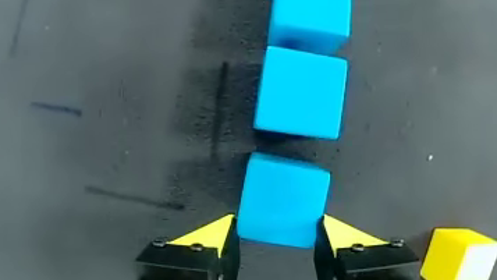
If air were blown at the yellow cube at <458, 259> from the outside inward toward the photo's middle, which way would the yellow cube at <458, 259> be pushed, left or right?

left

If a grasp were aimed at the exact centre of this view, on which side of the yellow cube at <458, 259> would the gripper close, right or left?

left

